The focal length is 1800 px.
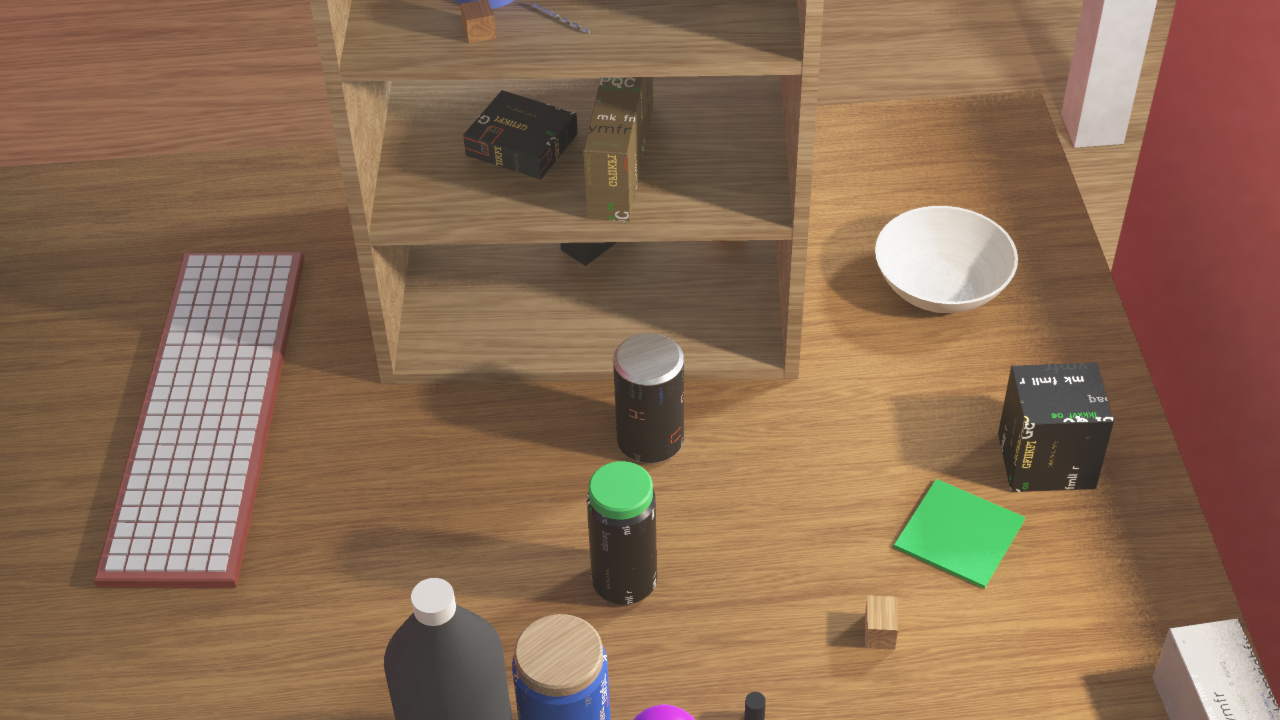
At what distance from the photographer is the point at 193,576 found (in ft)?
5.411

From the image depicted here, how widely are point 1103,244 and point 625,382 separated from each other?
177.2 centimetres

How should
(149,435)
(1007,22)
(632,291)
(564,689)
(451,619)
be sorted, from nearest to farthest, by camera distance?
(451,619), (564,689), (149,435), (632,291), (1007,22)

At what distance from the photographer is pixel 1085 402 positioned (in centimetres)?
165.8

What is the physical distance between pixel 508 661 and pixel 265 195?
0.693m

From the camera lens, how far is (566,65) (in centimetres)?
152.9

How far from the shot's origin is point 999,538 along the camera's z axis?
5.485 feet

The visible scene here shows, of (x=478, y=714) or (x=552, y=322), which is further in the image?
(x=552, y=322)

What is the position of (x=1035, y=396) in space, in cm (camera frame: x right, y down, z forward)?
(36.6, 3.4, 166.4)

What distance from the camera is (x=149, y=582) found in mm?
1650

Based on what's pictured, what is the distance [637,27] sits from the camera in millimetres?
1562

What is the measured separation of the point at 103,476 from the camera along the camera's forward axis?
68.90 inches

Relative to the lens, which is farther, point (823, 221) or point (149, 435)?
point (823, 221)

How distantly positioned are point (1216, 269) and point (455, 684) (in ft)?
3.626

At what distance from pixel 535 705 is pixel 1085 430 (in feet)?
1.905

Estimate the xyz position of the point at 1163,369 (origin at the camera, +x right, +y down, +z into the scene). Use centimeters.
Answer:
(64.2, 1.2, 220.6)

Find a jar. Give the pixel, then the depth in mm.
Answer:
(561, 671), 1409 mm

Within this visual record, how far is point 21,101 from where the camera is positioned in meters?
3.546
